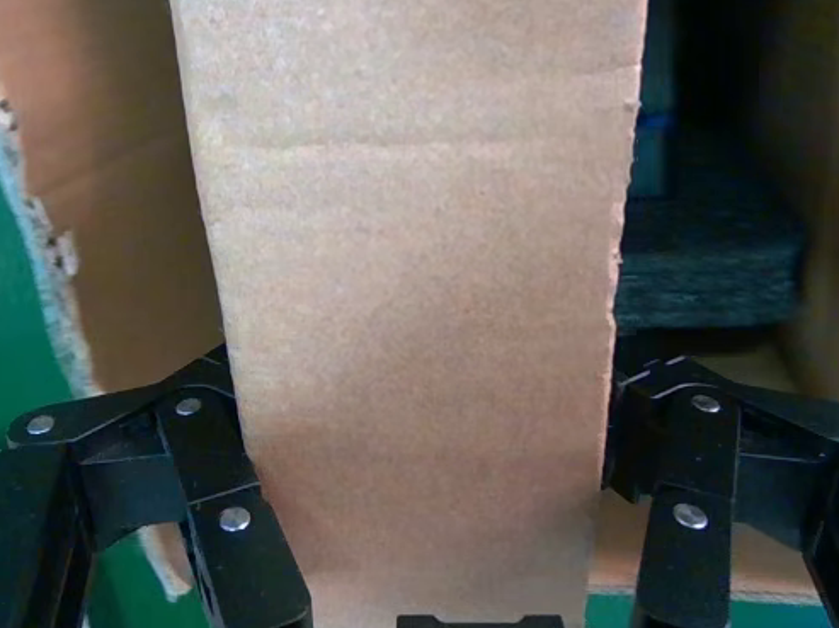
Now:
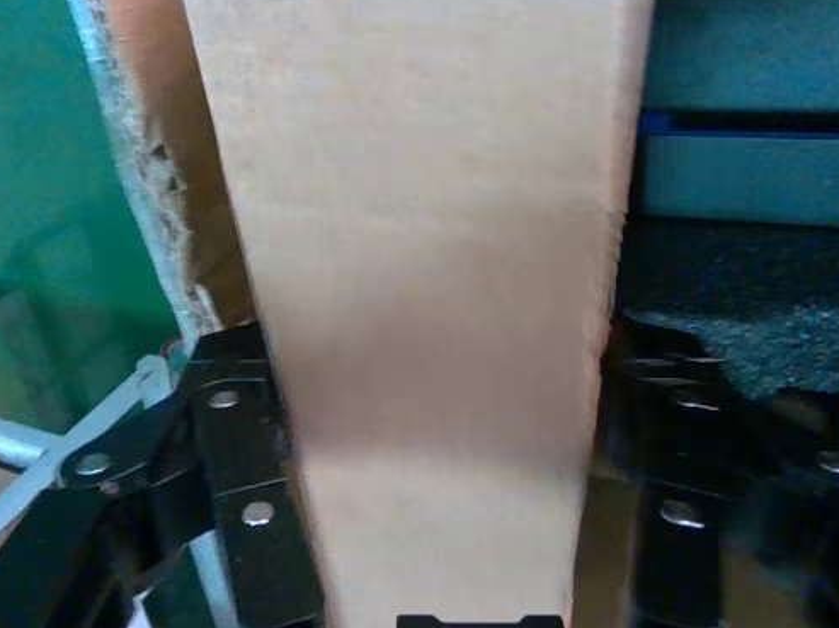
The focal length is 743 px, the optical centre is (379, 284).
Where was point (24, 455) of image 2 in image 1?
out of view
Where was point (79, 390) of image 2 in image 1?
out of view
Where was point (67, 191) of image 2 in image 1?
out of view
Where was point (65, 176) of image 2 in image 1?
out of view
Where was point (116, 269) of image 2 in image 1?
out of view
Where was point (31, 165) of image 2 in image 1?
out of view
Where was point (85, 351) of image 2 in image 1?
out of view
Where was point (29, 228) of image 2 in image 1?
out of view
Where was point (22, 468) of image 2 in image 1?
out of view
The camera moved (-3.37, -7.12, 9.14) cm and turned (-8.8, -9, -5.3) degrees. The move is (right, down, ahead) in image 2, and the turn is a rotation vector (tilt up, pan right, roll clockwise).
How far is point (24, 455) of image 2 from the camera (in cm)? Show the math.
In image 1: out of view, so can't triangulate
Depth by eye ≈ 117.7 cm
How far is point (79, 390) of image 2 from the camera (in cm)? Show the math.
In image 1: out of view, so can't triangulate
Depth by eye ≈ 198.3 cm
